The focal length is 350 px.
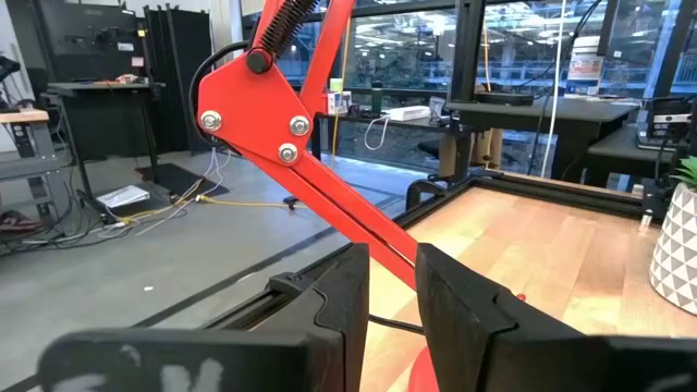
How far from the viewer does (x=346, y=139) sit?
3.735 meters

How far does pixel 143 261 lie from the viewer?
2022 millimetres

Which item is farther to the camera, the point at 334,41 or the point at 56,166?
the point at 56,166

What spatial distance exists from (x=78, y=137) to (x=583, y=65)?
3.475 m

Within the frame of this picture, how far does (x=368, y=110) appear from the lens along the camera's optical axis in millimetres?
2391

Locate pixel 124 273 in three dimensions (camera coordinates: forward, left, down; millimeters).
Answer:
(1896, 1231, 402)

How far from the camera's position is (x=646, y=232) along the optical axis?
1.863ft

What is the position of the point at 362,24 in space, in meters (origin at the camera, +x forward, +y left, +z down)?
(3.650, -0.109, -1.822)

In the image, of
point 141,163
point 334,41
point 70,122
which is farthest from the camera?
point 141,163

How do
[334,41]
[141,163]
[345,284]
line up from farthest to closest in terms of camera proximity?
[141,163]
[334,41]
[345,284]

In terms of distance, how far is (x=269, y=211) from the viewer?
2762 millimetres

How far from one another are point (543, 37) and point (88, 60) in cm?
356.8

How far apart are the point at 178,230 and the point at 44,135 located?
1064 millimetres

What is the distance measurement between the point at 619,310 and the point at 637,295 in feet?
0.165

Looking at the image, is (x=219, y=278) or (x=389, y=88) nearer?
(x=219, y=278)

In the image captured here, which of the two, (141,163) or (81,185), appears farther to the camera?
(141,163)

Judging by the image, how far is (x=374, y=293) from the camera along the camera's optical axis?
40.3cm

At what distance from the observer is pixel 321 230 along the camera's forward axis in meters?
2.466

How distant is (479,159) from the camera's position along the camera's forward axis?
8.030 ft

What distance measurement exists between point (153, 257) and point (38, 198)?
1.051 meters

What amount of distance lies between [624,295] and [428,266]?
0.446 m

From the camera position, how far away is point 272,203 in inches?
115.72

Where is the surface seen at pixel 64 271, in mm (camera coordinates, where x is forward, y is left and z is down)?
(1911, 1571, 394)
